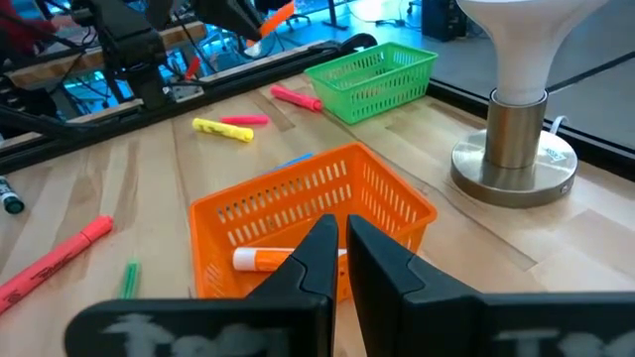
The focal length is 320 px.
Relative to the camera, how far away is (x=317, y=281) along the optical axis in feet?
0.209

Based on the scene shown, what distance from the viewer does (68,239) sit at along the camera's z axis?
318 mm

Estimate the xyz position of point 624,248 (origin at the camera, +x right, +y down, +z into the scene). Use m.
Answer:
(0.215, 0.051, 0.223)

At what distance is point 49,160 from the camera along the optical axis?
0.521 metres

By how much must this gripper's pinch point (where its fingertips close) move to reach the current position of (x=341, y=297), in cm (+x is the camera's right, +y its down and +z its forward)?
(0.7, 6.6, 11.2)

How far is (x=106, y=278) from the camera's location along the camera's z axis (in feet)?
0.940

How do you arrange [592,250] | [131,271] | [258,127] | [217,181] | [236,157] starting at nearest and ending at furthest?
[592,250]
[131,271]
[217,181]
[236,157]
[258,127]

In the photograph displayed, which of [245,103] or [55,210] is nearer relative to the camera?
[55,210]

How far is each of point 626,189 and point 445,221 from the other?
0.144 metres

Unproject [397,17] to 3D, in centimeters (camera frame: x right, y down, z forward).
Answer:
(101.9, -198.3, 401.2)

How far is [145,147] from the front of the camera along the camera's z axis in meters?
0.495

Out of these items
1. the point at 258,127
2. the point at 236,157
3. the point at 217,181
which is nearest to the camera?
the point at 217,181

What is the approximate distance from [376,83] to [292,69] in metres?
0.272

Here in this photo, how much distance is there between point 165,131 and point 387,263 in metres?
0.532

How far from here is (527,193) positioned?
0.840ft

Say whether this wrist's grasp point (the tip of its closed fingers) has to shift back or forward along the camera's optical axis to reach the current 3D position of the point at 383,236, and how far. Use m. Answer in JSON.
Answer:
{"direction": "back", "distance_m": 0.022}

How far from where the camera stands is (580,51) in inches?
96.33

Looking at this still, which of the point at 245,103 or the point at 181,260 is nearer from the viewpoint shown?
the point at 181,260

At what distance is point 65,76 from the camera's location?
130.0cm

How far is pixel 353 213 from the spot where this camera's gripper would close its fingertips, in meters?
0.189

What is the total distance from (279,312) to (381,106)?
1.369 feet

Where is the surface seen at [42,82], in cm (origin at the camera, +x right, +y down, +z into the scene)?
(-110.0, -37.4, 128.2)

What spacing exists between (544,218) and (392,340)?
249 millimetres

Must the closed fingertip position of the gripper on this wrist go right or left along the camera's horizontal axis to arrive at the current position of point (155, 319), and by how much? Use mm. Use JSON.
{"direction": "left", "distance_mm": 27}

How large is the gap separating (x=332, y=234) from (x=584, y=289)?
0.218m

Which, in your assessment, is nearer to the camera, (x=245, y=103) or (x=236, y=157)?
(x=236, y=157)

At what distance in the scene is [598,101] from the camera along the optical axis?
73.32 inches
